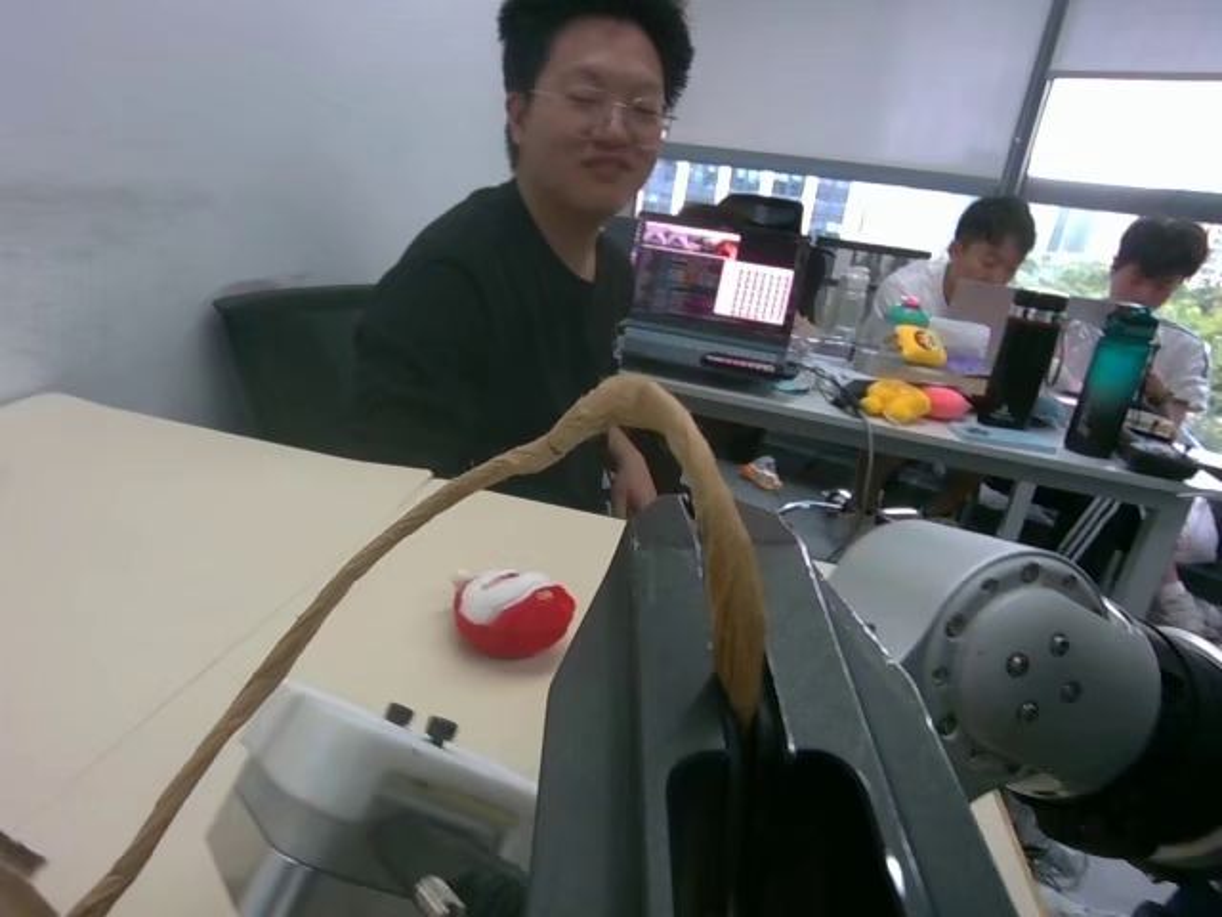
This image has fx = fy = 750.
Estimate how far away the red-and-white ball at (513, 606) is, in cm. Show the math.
Physical size ~ 5.4 cm
Opposite edges: (513, 572), (513, 658)
Size in the image = 658 - 572 = 86 px
Distance = focal length * physical size / size in the image = 750 * 5.4 / 86 = 47.1 cm
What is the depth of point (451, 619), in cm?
51.1
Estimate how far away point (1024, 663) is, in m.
0.19
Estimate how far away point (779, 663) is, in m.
0.06
